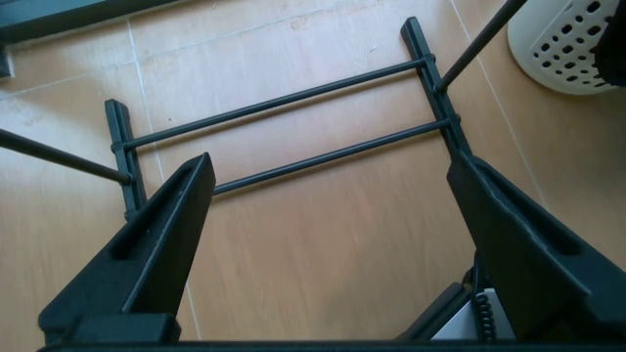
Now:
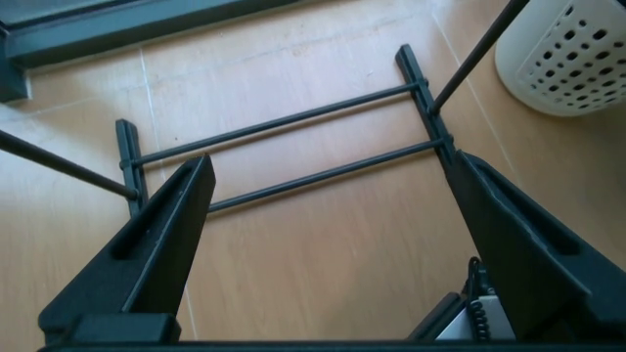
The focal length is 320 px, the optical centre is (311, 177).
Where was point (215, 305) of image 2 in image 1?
[215, 290]
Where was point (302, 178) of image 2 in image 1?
[302, 161]
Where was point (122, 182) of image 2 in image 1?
[115, 166]
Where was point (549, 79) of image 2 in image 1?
[565, 55]
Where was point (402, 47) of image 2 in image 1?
[408, 20]
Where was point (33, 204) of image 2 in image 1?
[24, 189]
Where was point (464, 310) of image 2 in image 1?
[468, 303]
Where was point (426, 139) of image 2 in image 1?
[432, 119]
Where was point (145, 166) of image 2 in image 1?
[138, 149]
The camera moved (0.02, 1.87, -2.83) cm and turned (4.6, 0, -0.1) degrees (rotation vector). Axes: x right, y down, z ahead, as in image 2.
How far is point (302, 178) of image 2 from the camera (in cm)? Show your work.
In image 1: (302, 161)
Lens distortion: small
Without the rotation = (302, 161) rotated by (-4.6, 0, 0.1) degrees = (302, 187)
Disparity in y = 187 - 178 = 9 px, too small to triangulate
Estimated depth ~ 74.9 cm
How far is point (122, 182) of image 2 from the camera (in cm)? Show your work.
In image 1: (115, 166)
Lens distortion: small
Without the rotation = (115, 166) rotated by (-4.6, 0, 0.1) degrees = (115, 191)
Disparity in y = 191 - 182 = 9 px, too small to triangulate
Estimated depth ~ 73.3 cm
